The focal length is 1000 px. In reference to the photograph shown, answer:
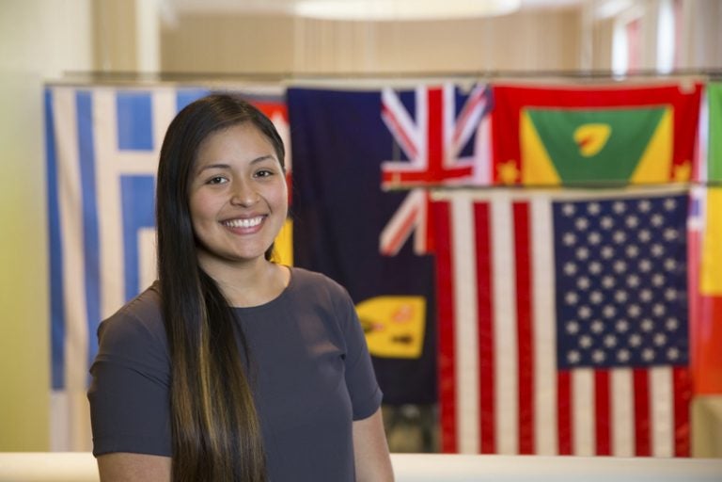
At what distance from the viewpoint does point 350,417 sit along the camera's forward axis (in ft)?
4.84

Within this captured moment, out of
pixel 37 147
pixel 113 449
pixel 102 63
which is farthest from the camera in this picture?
pixel 102 63

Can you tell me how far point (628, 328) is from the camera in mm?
4211

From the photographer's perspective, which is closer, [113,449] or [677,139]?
[113,449]

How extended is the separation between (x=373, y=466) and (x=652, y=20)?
18.1 ft

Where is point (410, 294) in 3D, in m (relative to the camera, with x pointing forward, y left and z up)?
(4.35, -0.22, -0.23)

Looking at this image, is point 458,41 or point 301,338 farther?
point 458,41

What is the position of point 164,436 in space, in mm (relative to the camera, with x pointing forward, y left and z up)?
(1300, 255, -254)

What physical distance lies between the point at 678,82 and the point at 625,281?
0.93m

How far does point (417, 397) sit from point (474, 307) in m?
0.49

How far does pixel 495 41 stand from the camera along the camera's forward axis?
596 centimetres

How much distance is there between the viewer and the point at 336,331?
1.51 metres

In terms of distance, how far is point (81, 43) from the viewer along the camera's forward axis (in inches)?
196

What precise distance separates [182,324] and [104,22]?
14.7 ft

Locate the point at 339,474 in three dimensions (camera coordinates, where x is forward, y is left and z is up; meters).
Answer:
(1.46, 0.03, -0.34)

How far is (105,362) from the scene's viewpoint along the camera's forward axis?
50.8 inches

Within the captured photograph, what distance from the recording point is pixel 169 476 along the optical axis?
1.30 metres

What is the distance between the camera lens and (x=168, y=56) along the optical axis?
593 cm

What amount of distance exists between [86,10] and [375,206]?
6.42 ft

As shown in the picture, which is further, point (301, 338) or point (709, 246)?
point (709, 246)

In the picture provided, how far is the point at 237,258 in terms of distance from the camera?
1429mm

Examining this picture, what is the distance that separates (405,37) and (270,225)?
4.52 meters

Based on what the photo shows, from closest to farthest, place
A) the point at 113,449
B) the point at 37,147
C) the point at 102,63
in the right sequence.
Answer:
1. the point at 113,449
2. the point at 37,147
3. the point at 102,63
